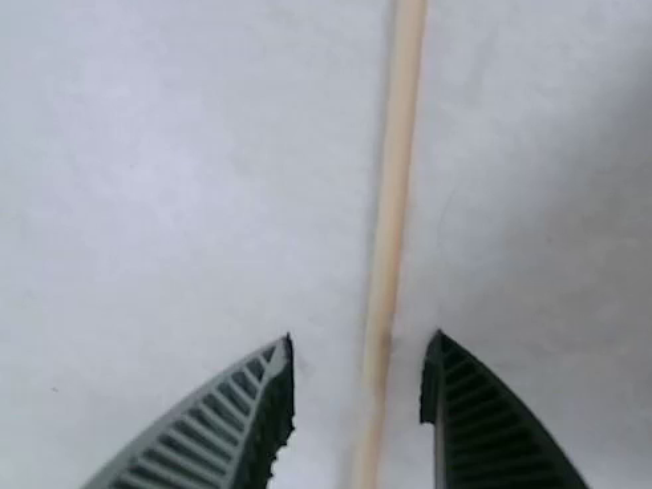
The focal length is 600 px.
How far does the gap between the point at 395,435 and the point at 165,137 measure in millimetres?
81

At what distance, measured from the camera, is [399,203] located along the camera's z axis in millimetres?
123

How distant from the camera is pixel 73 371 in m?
0.137

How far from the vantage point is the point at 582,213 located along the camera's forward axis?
11.9 centimetres

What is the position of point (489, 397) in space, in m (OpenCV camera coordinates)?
(0.029, 0.028, 0.109)

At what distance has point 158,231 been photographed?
0.128 meters

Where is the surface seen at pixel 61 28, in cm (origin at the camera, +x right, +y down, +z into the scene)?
(-5.3, -4.3, 12.1)

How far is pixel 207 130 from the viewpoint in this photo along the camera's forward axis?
0.408ft

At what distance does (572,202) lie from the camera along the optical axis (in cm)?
11.9

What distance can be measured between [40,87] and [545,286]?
4.35 inches

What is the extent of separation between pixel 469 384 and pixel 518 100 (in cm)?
5.5

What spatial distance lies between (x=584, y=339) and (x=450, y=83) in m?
0.059

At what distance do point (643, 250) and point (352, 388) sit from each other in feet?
0.214

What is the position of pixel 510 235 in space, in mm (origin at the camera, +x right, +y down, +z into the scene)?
(37, -2, 121)

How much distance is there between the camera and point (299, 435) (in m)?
0.138

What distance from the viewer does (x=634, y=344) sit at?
0.410 feet

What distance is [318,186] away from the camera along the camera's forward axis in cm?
12.4

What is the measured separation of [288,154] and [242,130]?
0.011m
